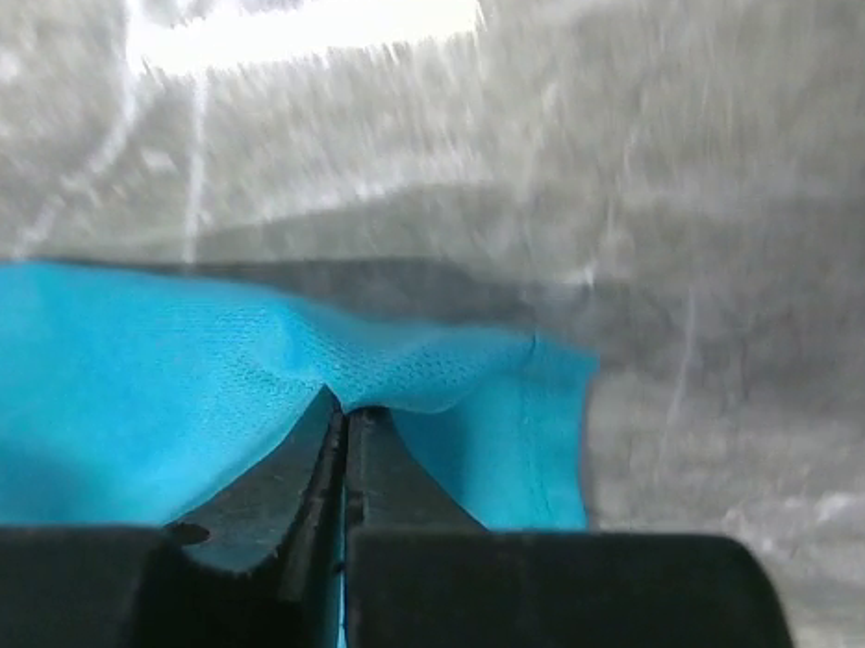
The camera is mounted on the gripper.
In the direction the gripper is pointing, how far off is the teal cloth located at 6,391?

4.6 cm

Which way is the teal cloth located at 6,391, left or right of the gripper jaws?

Left

